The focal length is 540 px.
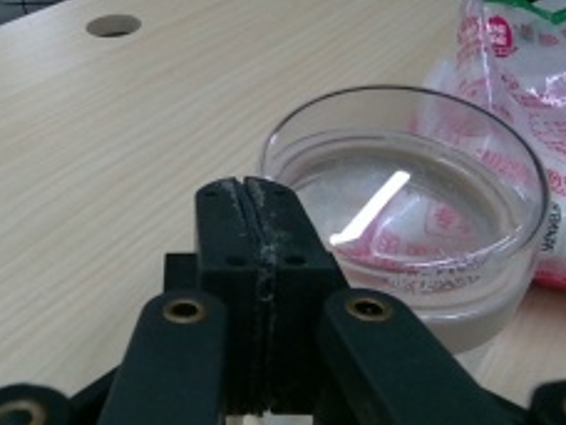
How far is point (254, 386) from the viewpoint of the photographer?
0.275 ft

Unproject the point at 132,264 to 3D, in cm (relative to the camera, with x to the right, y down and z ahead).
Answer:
(-7.5, 2.6, 26.0)

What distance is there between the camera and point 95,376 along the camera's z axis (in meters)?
0.214

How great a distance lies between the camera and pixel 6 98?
14.35 inches

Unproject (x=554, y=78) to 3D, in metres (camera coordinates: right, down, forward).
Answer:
(0.142, -0.072, 0.308)

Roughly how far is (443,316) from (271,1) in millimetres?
466

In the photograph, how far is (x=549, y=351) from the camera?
0.817ft

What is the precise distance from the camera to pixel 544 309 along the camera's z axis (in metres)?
0.266

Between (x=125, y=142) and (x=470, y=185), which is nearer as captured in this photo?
(x=470, y=185)

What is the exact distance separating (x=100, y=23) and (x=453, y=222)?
1.380ft

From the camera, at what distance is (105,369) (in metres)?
0.217

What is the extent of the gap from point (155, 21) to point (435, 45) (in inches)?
9.93

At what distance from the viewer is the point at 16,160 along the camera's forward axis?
1.023 ft

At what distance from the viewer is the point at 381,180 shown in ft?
0.581

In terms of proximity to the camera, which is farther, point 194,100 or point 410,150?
point 194,100

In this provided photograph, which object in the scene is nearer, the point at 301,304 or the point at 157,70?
the point at 301,304

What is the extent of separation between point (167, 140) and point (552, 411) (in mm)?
307

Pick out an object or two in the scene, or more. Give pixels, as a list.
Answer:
- cup (405, 210)
